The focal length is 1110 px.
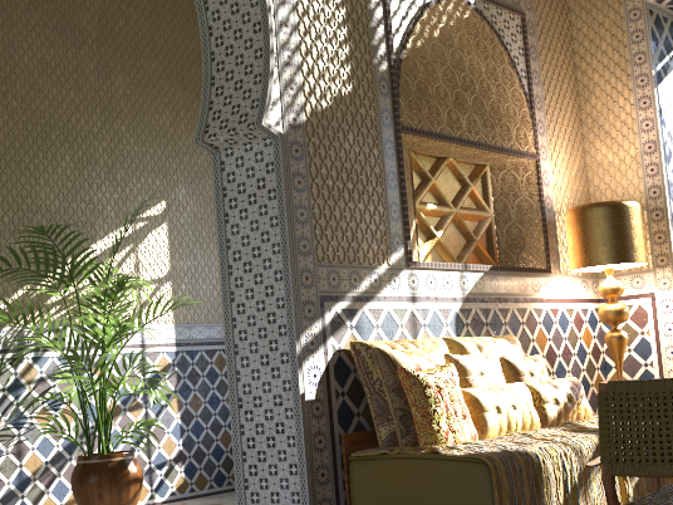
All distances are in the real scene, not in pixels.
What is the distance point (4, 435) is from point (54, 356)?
1.08m

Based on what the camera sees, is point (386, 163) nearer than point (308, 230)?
No

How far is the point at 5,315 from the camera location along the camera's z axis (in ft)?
39.4

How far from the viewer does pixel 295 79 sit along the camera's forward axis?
832 centimetres

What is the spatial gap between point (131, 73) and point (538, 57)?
5252mm

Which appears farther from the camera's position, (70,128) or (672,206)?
(70,128)

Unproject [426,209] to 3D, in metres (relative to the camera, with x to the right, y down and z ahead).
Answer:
(0.80, -0.39, 9.93)

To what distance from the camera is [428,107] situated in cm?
969

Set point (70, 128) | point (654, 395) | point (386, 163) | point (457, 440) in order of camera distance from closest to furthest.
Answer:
point (654, 395)
point (457, 440)
point (386, 163)
point (70, 128)

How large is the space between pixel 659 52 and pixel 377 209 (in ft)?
15.1

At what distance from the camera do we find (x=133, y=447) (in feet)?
43.1

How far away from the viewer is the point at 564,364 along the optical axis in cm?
1102

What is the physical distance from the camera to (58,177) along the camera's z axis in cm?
1282

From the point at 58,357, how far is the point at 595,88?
662 centimetres

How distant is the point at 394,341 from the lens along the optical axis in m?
8.65

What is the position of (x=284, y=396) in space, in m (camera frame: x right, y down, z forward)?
(-0.37, 1.03, 7.94)

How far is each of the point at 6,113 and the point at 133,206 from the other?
1.98 meters

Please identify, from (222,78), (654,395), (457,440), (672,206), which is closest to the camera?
(654,395)

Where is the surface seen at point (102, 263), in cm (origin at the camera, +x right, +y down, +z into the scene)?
(-265, 12, 1258)

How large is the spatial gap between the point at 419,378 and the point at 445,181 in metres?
2.92

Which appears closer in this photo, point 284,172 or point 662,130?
point 284,172

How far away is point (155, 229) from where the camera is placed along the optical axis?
45.5 feet

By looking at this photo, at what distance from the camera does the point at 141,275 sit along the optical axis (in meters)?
13.6
